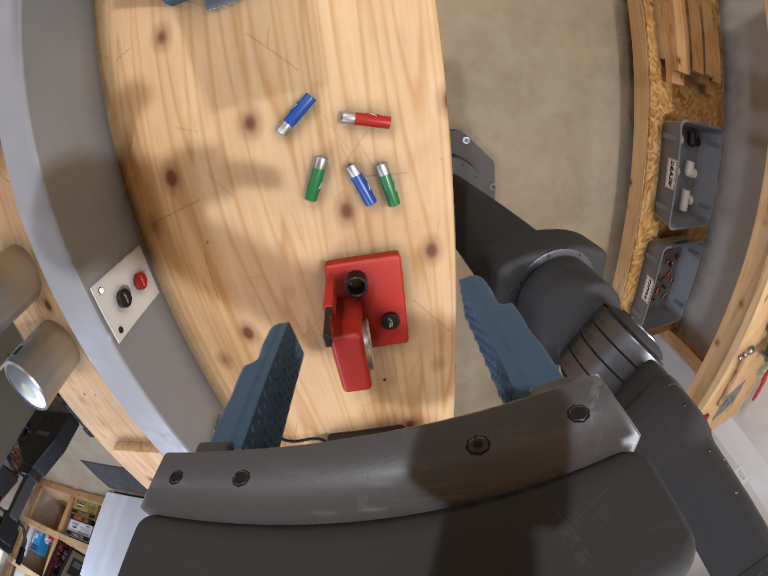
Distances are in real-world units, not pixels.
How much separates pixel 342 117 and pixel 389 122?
0.047 m

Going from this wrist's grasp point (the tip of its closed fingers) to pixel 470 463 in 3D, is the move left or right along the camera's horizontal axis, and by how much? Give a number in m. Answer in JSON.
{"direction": "right", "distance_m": 0.019}

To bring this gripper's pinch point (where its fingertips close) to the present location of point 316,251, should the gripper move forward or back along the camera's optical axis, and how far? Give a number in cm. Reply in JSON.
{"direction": "forward", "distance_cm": 23.5}

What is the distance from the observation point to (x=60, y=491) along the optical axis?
237.5 cm

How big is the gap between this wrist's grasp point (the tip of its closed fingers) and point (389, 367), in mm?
352

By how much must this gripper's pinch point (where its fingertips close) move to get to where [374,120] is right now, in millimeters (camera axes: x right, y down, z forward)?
(-6, -182, 157)

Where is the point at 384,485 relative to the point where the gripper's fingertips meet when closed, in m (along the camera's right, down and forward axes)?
(0.003, 0.022, -0.100)

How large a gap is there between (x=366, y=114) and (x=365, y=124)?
11 millimetres

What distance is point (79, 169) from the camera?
233mm

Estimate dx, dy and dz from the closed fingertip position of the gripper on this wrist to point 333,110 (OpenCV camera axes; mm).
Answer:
(-49, -196, 159)

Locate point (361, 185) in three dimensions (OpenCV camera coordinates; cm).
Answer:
(-2.4, -10.7, 34.3)

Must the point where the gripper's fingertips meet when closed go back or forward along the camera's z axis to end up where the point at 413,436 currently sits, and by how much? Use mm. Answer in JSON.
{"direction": "back", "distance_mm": 91}

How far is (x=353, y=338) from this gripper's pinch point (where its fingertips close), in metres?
0.191

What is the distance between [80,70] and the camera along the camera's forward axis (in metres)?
0.205

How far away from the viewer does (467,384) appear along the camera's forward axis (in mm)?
1831

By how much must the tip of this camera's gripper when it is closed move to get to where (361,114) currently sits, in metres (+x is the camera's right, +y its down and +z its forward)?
(-0.019, -0.188, 0.154)

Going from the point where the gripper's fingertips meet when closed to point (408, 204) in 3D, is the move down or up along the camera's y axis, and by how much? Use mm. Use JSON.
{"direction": "up", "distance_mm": 108}

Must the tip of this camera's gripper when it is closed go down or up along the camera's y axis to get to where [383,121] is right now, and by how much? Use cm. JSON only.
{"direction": "up", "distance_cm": 18.1}

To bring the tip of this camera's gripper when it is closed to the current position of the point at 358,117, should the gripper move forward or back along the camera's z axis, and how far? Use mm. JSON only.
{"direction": "forward", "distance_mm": 154}
